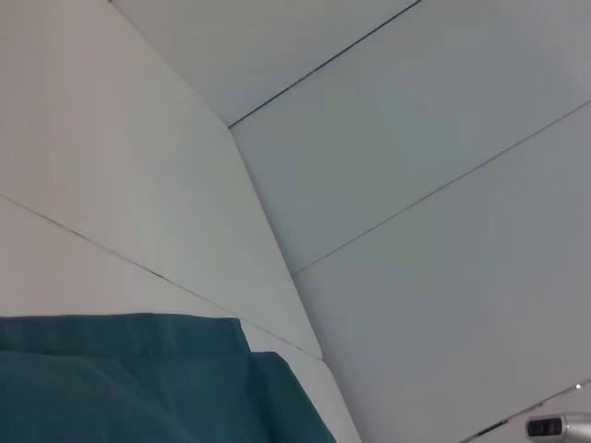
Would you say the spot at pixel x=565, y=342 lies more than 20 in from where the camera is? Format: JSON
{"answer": true}
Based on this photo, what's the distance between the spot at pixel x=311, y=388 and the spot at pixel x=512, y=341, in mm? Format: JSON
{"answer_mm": 319}
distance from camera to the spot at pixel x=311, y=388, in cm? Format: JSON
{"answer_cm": 78.8}
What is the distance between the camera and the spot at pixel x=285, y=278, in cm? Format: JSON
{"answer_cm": 98.8}
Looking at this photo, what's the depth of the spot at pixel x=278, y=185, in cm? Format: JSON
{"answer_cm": 112.5}
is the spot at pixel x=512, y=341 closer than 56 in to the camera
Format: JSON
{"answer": true}
